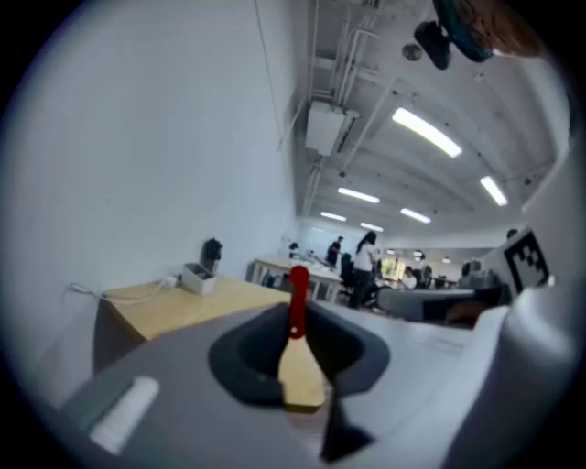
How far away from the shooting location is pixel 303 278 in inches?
4.79

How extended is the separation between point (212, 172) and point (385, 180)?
4.38m

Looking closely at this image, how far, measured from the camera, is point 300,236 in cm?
504.9

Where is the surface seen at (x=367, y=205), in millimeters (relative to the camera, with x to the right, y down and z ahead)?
(2750, -1142, 4764)

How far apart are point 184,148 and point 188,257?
0.46m

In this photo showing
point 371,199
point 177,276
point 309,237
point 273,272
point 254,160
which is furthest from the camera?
point 309,237

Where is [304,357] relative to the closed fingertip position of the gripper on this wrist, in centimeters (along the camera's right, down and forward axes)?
(1.9, 27.2, 18.7)

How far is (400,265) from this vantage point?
443.2cm

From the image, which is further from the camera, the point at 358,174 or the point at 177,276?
the point at 358,174

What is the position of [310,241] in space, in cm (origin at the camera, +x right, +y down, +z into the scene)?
(59.9, 19.6, 496.0)

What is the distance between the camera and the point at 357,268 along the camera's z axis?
2.37 metres

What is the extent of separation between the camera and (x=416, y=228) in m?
4.38

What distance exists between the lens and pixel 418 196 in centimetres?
340.7

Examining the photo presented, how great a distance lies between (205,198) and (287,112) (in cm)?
145.6

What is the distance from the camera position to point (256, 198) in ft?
4.08

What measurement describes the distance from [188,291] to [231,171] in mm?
664

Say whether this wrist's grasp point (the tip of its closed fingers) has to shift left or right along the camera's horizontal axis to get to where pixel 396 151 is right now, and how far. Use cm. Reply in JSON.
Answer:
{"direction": "right", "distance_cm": 217.1}

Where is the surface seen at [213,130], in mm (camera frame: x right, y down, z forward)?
(-359, -472, 475)

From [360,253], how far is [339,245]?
2.05 m

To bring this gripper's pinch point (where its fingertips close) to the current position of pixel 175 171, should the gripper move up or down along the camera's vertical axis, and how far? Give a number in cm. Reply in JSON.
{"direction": "up", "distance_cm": 28.2}

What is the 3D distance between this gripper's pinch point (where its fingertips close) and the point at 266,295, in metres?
0.59

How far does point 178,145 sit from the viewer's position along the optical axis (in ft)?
1.12

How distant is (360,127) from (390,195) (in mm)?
2947

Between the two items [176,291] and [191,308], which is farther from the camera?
[176,291]

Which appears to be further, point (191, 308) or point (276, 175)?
point (276, 175)

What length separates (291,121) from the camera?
154.9 cm

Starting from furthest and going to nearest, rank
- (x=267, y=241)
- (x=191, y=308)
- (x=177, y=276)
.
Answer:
(x=267, y=241) → (x=177, y=276) → (x=191, y=308)
